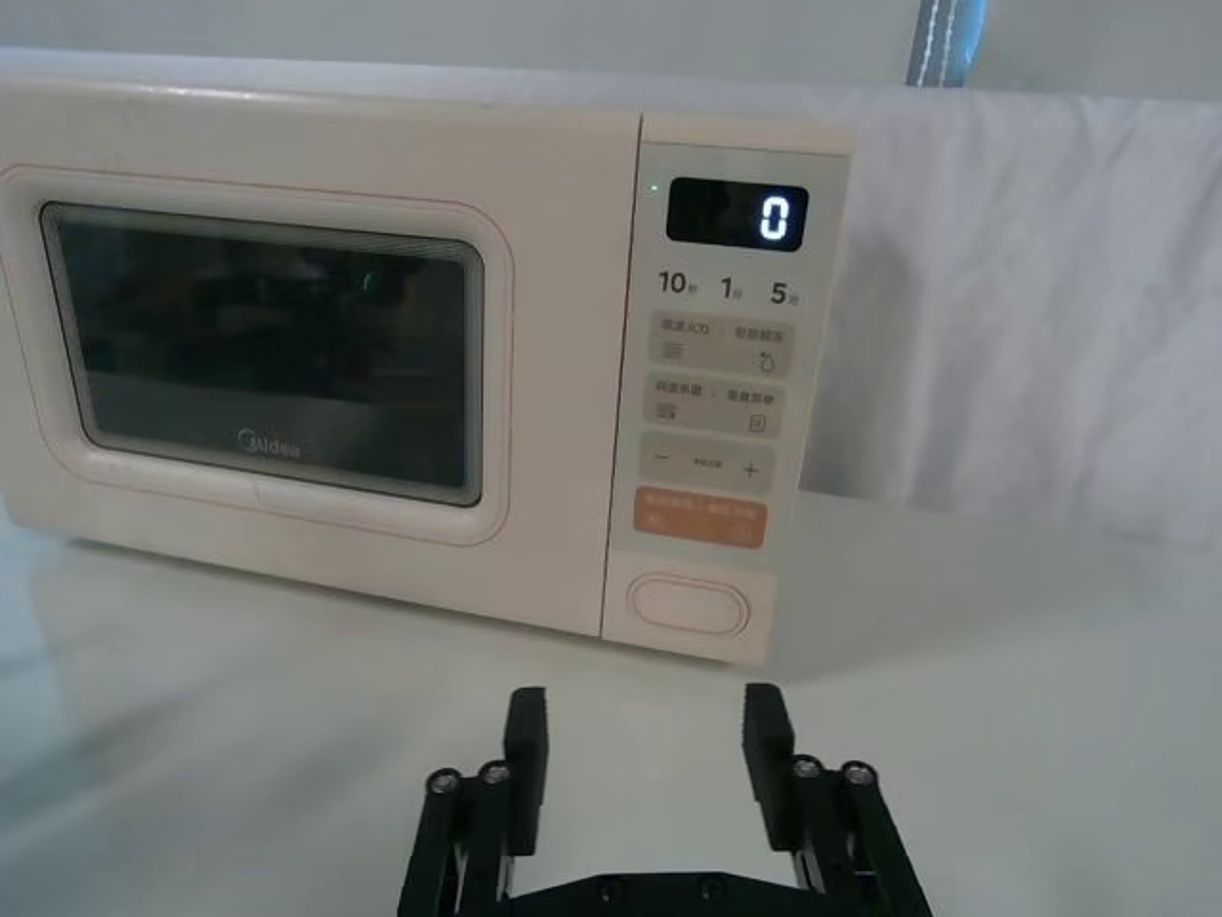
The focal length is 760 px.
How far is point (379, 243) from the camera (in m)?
0.32
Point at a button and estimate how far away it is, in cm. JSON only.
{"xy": [690, 604], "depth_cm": 35.4}
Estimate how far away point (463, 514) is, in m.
0.36
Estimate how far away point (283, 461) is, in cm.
37.9
